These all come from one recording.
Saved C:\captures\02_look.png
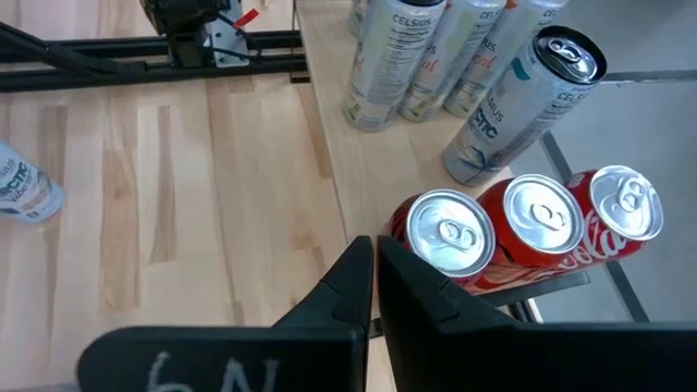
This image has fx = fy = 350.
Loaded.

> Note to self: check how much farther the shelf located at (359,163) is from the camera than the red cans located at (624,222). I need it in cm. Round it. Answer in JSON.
{"result_cm": 13}
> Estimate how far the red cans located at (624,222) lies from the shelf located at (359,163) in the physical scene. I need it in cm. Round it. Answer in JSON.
{"result_cm": 22}
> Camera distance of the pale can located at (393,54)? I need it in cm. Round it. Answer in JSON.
{"result_cm": 28}
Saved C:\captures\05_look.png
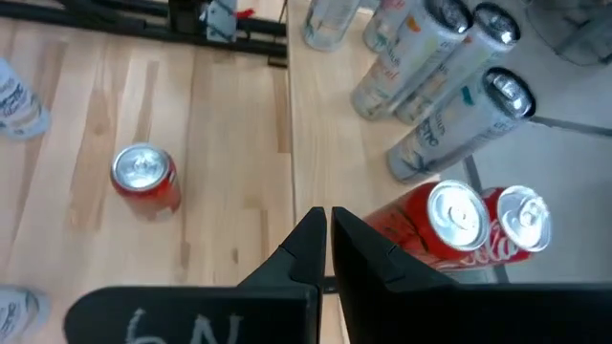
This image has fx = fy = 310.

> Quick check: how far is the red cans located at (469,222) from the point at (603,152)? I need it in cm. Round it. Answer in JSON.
{"result_cm": 280}
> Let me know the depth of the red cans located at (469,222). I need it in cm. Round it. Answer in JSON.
{"result_cm": 23}
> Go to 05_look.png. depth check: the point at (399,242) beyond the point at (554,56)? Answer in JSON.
{"result": false}
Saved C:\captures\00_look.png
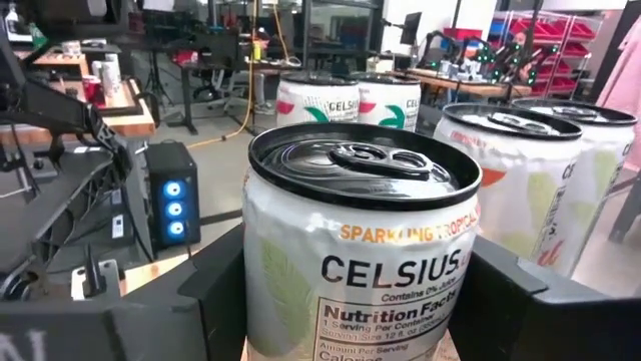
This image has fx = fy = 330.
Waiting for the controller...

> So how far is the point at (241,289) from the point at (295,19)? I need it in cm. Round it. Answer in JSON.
{"result_cm": 503}
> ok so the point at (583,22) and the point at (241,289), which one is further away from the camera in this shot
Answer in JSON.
{"result": "point at (583,22)"}
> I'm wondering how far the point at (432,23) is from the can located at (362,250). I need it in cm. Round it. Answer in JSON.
{"result_cm": 451}
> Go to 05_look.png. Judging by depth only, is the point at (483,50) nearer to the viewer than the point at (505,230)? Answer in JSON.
{"result": false}
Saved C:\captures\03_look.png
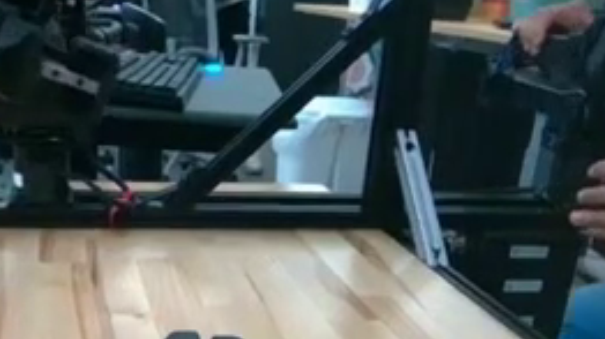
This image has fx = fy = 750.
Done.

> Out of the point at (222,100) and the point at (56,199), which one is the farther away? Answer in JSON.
{"result": "point at (222,100)"}
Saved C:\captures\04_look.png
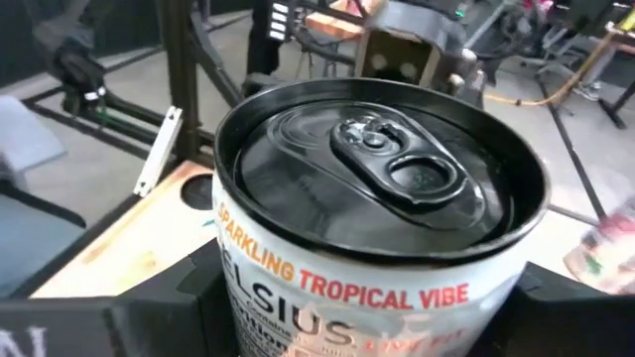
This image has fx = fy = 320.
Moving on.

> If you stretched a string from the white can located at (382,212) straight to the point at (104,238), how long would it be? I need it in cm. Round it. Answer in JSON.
{"result_cm": 51}
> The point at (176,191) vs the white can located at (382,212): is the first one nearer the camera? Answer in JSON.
{"result": false}
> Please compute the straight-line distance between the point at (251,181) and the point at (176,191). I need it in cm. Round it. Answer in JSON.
{"result_cm": 53}
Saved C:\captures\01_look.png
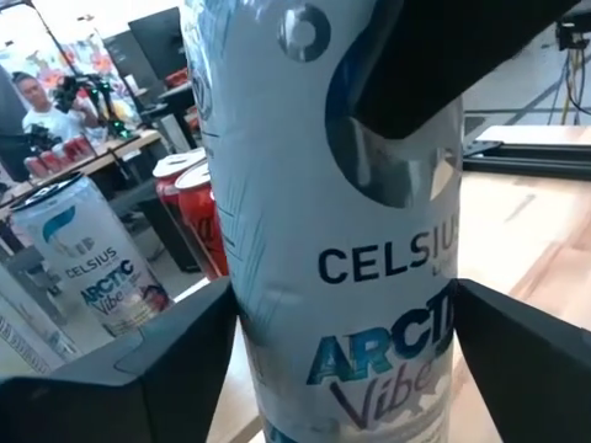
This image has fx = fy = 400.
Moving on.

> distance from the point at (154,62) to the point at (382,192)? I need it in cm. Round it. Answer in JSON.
{"result_cm": 309}
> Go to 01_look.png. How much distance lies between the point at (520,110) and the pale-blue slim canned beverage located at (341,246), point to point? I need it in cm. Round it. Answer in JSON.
{"result_cm": 315}
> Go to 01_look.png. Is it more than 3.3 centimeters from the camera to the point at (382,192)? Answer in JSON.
{"result": true}
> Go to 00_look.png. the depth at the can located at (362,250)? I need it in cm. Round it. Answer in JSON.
{"result_cm": 6}
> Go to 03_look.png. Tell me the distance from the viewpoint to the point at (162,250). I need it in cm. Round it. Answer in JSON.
{"result_cm": 69}
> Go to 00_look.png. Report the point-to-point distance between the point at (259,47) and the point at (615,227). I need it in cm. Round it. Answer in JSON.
{"result_cm": 351}
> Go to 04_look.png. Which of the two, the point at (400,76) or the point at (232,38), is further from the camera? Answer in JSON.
{"result": "point at (232,38)"}
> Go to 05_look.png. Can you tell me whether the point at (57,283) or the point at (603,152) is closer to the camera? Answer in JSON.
{"result": "point at (57,283)"}
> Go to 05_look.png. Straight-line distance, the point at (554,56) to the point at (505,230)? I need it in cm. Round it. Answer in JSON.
{"result_cm": 310}
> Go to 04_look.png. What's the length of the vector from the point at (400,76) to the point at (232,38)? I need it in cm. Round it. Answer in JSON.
{"result_cm": 352}
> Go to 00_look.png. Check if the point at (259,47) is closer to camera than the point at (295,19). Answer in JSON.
{"result": true}
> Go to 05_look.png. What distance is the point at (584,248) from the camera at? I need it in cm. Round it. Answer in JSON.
{"result_cm": 176}
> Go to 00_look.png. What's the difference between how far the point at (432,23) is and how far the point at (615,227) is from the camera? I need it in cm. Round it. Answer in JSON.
{"result_cm": 175}
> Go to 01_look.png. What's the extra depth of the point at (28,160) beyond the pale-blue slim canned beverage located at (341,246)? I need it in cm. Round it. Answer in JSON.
{"result_cm": 232}
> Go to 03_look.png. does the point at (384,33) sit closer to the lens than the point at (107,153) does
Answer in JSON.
{"result": true}
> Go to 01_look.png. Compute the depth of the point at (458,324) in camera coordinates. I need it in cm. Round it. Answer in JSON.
{"result_cm": 10}
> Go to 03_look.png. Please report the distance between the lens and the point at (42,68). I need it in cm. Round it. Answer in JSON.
{"result_cm": 54}
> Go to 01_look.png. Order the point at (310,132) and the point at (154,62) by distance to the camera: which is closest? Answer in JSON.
{"result": "point at (310,132)"}
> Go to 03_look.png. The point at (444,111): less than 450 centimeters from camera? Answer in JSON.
{"result": true}
